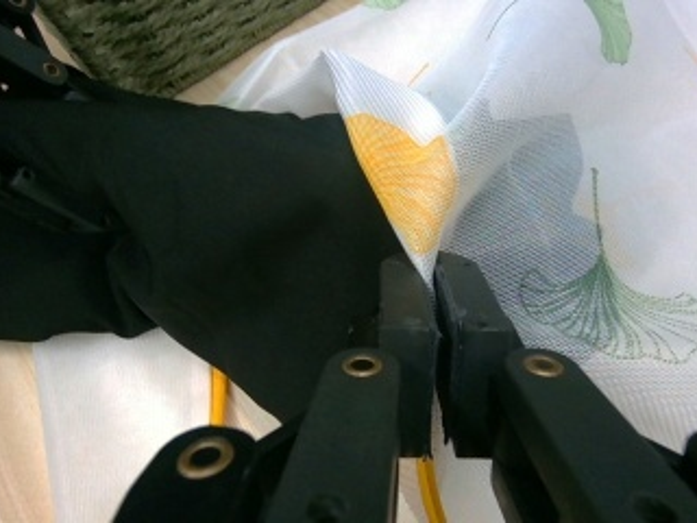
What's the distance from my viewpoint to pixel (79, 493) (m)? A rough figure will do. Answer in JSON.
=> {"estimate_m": 0.19}
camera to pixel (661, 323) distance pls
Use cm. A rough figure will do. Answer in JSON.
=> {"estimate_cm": 19}
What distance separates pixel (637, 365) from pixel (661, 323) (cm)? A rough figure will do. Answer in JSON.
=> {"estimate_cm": 2}
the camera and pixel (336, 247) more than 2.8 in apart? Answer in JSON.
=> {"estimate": true}
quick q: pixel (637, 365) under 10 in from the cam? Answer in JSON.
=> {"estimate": true}
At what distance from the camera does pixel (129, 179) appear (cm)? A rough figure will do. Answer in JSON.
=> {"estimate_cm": 16}
